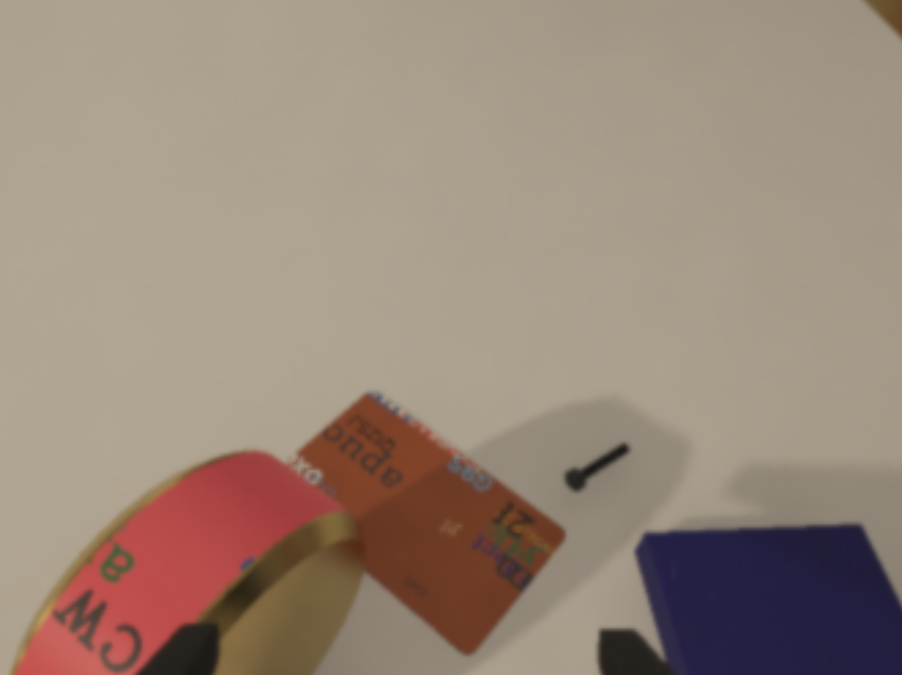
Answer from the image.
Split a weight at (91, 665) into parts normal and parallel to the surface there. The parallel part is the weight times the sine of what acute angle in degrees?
Approximately 36 deg.

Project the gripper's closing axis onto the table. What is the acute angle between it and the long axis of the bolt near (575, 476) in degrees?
Approximately 36 deg.

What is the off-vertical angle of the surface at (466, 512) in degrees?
Approximately 90 deg.

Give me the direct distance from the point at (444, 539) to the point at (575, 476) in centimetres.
Approximately 4.9 cm.

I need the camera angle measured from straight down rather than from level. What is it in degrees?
Approximately 42 deg.

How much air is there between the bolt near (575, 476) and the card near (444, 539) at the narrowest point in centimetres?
Approximately 1.4 cm.

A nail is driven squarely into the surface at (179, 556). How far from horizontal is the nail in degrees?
Approximately 88 deg.

